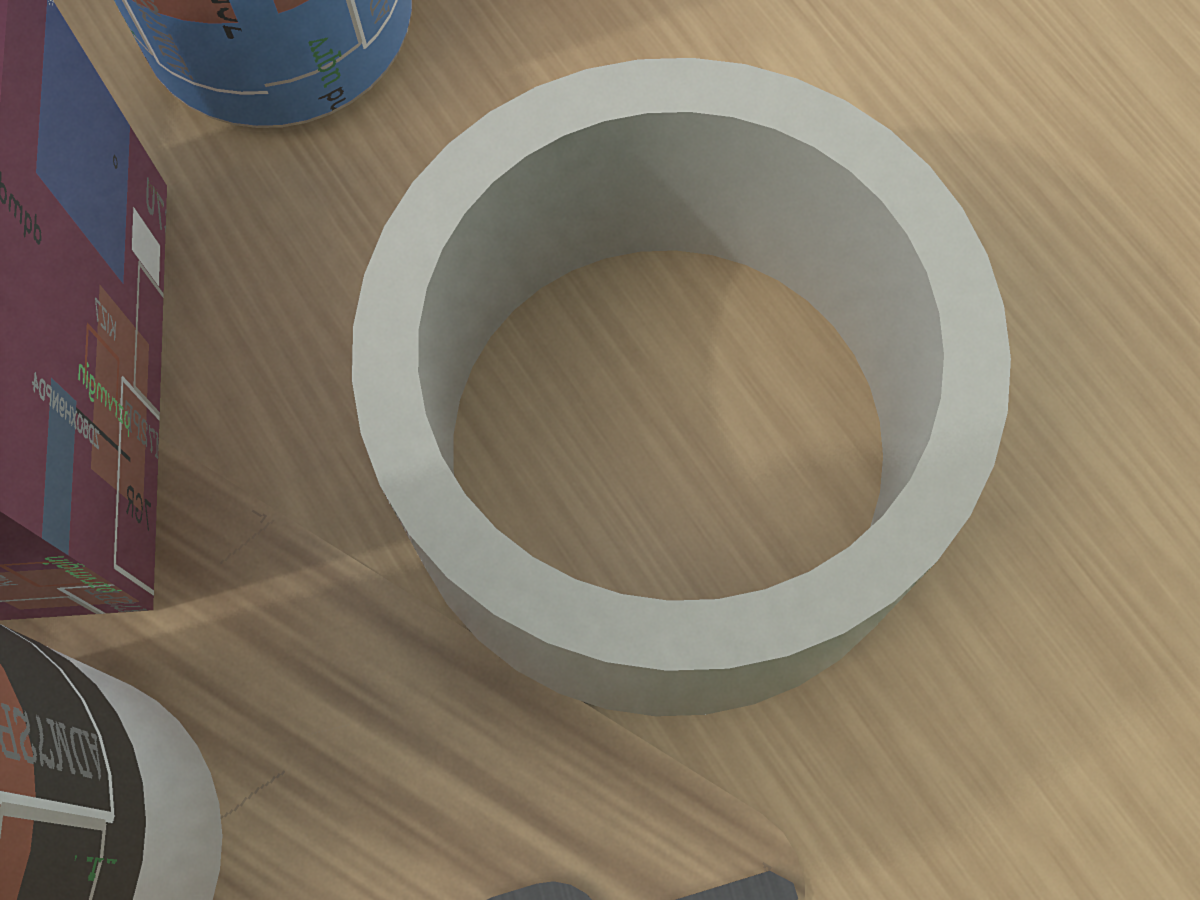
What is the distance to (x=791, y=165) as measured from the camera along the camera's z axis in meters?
0.222

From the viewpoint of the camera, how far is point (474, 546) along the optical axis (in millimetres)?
196

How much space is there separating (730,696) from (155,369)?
0.117 meters

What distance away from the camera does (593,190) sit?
0.235 m

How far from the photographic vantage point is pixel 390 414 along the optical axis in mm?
202

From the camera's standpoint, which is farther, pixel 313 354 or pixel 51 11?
pixel 313 354

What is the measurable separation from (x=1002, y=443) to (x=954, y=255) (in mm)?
54

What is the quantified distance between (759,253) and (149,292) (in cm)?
10.9

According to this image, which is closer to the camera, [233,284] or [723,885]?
[723,885]

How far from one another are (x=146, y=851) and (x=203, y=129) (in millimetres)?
141

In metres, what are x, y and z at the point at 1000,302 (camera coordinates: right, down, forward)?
(0.058, -0.021, 0.206)

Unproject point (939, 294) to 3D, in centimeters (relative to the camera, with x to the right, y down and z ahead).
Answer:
(5.0, -2.3, 20.7)

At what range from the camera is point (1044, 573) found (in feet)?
0.798

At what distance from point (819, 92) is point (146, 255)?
0.395 ft

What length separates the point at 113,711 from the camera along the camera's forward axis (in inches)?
7.69

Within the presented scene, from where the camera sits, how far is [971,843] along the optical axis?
23.0 centimetres

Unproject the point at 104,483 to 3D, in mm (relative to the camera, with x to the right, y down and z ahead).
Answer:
(-77, 5, 221)

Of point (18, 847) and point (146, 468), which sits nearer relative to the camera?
point (18, 847)

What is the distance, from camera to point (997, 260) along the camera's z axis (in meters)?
0.261

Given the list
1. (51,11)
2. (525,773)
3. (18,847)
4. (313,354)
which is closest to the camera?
(18,847)

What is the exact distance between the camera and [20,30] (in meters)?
0.198

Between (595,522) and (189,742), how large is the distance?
0.251 ft

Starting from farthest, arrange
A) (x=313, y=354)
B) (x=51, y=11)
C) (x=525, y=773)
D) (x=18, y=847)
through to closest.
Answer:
1. (x=313, y=354)
2. (x=525, y=773)
3. (x=51, y=11)
4. (x=18, y=847)
